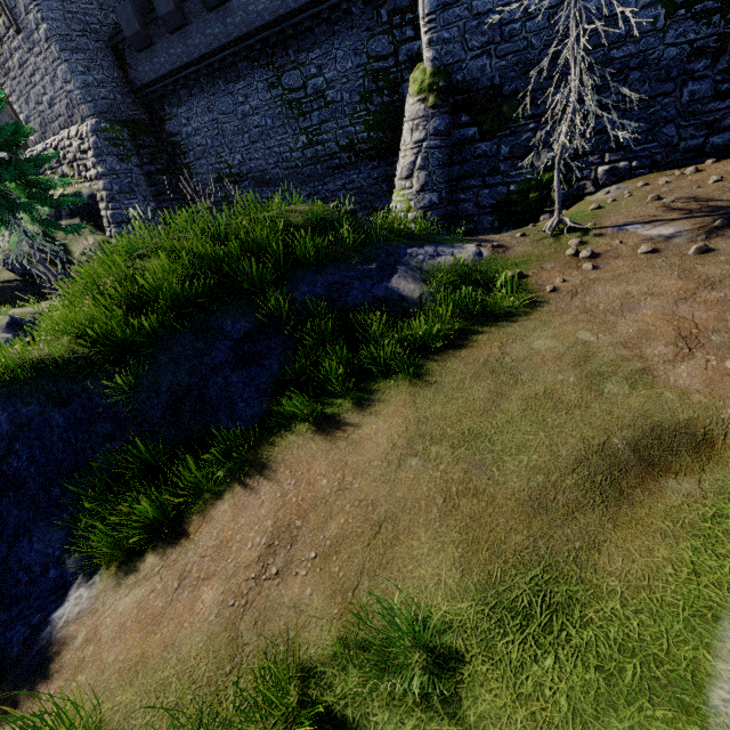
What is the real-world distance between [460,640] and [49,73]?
107 feet

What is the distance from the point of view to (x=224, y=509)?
5613 mm

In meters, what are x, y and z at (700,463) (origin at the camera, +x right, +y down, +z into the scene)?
(3.99, 1.17, 4.34)

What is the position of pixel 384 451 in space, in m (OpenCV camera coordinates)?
(0.31, 1.32, 5.59)

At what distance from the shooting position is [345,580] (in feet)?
14.3

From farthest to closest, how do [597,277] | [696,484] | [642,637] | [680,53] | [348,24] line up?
1. [348,24]
2. [680,53]
3. [597,277]
4. [696,484]
5. [642,637]

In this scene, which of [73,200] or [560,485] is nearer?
[560,485]

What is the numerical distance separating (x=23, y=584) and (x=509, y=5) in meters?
18.2

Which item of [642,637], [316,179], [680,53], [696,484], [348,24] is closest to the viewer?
[642,637]

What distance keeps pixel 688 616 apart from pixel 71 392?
896cm

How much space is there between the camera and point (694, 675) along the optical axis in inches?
107

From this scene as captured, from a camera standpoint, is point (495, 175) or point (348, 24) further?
point (348, 24)

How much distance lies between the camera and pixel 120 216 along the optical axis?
22.0m

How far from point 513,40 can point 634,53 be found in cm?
353

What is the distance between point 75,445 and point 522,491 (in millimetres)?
7388

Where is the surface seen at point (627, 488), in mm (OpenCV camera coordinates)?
(3078, 1449, 4273)

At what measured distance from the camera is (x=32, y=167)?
49.1 feet

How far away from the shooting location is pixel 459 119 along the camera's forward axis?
12.9 m

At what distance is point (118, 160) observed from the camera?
21.6 meters

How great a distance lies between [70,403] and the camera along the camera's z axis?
21.6 feet

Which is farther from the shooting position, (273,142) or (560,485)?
(273,142)

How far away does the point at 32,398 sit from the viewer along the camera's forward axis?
21.3ft

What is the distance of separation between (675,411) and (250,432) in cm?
643
